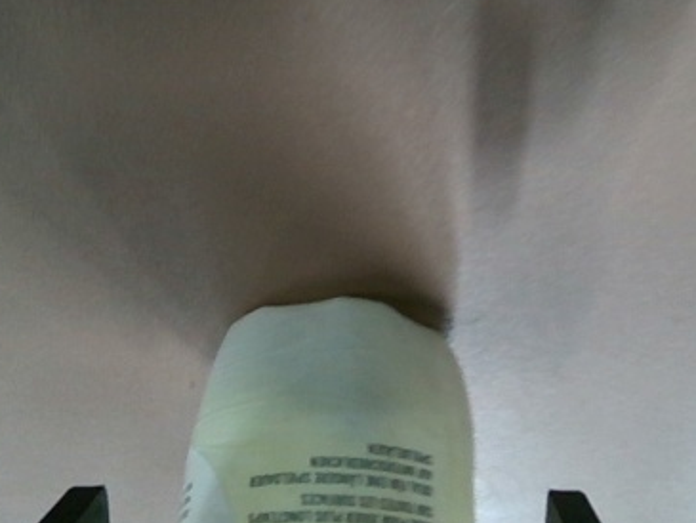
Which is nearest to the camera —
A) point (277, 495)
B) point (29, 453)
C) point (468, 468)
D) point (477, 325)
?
point (277, 495)

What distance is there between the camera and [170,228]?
0.172 m

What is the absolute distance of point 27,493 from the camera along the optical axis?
340 millimetres

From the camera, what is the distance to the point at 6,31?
12.7 centimetres

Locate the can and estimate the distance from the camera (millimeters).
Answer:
(330,510), 148 millimeters

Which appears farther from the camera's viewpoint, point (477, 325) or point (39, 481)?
point (39, 481)

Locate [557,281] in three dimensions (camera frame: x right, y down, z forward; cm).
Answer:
(5.3, 0.5, 18.6)

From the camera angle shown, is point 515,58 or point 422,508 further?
point 422,508

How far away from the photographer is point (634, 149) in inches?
5.73

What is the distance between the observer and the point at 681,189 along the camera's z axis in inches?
6.10

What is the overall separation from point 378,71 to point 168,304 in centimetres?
9.8

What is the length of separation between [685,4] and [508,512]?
0.280 metres

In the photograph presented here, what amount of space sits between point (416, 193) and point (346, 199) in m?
0.015

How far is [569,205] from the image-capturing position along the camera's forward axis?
0.161 meters

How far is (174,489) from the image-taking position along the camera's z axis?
1.086ft

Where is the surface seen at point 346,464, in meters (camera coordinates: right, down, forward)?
(0.000, 0.042, 0.154)

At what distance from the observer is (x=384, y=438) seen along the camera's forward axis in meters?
0.160

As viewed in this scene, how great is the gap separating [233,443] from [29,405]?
12.8 cm
